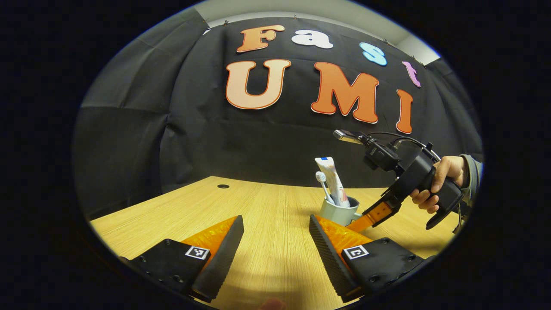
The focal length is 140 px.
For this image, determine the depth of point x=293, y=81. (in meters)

The z-distance from the camera to point x=293, y=81 is 0.534 meters.

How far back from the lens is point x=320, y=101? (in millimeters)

From the lens, point x=320, y=101 is about 553 millimeters away.

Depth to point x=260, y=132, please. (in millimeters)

The z-distance from the camera to point x=260, y=132 is 620 millimeters.

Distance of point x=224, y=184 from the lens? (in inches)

The distance from the camera to point x=224, y=184 is 24.5 inches.

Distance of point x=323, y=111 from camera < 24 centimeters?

no

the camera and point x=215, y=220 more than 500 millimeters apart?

no

